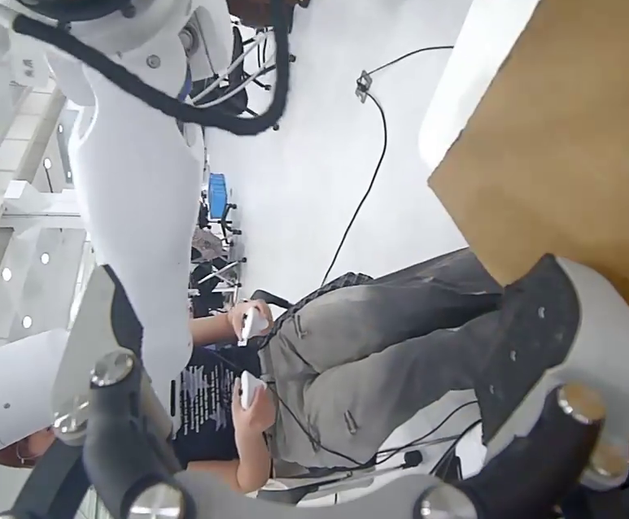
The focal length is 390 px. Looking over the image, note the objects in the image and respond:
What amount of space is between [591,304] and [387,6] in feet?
6.127

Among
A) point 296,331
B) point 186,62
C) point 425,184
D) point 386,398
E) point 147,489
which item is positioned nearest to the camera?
point 147,489

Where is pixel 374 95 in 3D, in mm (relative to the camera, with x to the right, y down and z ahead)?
(259, -734, 1700)

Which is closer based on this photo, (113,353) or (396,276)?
(113,353)

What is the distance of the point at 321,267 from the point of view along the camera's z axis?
90.26 inches

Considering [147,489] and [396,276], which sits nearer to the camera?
[147,489]

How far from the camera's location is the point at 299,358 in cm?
94.6

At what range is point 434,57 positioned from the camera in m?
1.311

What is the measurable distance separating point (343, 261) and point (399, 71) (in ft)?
3.057

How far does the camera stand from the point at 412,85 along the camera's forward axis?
56.55 inches

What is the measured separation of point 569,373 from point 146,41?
0.213m

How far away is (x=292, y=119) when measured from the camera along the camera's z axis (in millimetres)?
2733

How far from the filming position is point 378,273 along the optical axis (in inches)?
66.19

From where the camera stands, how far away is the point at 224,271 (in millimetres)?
4189

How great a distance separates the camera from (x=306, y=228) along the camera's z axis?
2511mm

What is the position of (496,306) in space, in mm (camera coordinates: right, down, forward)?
(368, 96, 781)

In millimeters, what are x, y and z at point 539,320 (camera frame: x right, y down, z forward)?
(49, 13, 84)

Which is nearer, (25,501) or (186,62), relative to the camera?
(25,501)

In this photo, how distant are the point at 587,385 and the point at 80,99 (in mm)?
262

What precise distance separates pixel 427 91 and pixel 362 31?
26.50 inches

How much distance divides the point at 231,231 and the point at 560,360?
15.079 feet

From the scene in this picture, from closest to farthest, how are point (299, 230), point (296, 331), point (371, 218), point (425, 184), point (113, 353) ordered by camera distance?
point (113, 353) < point (296, 331) < point (425, 184) < point (371, 218) < point (299, 230)

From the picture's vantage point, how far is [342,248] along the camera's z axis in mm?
2025
